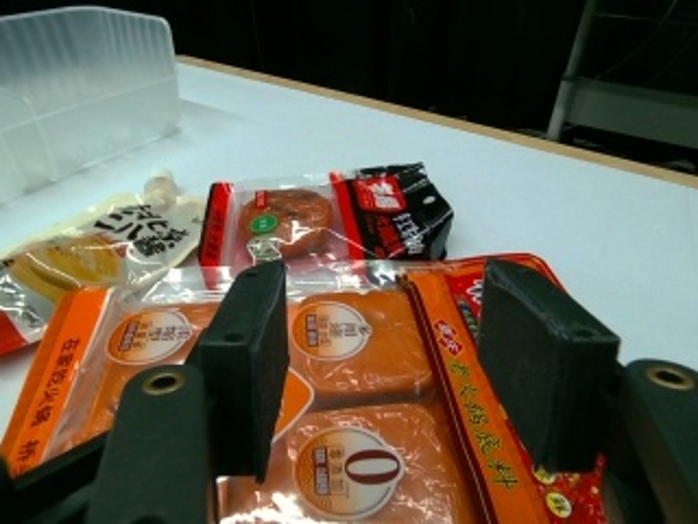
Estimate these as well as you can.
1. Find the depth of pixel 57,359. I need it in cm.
21.0 centimeters.
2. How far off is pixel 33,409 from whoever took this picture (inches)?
7.5 inches.
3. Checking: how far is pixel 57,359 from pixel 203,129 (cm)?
29.4 centimeters.
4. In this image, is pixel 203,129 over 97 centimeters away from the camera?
No.
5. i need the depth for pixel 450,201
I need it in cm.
35.0 centimeters.
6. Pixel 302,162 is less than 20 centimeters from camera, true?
No.
